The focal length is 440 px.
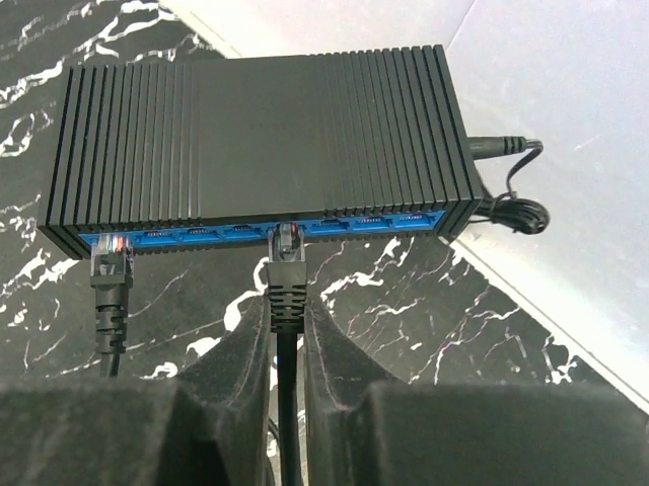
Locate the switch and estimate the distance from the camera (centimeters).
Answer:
[260,132], 13.1 centimeters

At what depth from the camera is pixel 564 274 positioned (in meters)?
0.341

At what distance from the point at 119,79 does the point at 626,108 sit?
248mm

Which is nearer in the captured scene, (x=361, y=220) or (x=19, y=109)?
(x=361, y=220)

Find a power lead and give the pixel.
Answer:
[512, 208]

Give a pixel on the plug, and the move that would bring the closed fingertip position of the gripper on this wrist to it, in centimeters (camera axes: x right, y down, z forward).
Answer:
[286,246], offset (0.7, -1.8, -1.4)

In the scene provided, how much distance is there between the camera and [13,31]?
0.377 meters

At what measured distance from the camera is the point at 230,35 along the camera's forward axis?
16.49 inches

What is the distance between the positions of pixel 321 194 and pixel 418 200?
2.8 cm

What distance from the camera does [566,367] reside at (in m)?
0.349

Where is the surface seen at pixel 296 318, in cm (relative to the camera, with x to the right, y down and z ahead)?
(-0.9, 2.3, 13.1)

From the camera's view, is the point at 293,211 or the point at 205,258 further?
the point at 205,258

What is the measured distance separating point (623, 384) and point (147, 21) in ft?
1.705

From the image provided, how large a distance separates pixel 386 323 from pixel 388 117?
223 mm

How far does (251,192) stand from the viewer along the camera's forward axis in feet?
0.411

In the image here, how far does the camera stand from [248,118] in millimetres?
132

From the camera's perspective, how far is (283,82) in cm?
13.9

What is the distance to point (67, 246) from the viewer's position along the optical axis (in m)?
0.128

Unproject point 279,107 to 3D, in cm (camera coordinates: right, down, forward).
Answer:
(-1.4, -4.2, 13.5)

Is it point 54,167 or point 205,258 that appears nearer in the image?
point 54,167
